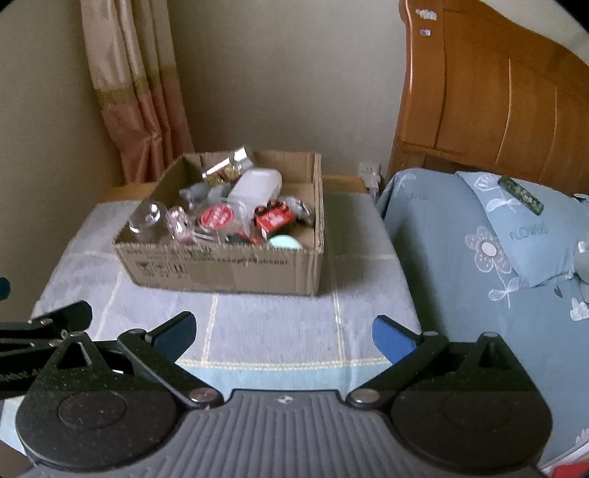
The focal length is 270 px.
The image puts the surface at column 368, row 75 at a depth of 76.3 cm.
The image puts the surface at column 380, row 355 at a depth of 27.6 cm.
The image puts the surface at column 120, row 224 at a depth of 43.0 cm.
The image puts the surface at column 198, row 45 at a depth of 72.2 cm.
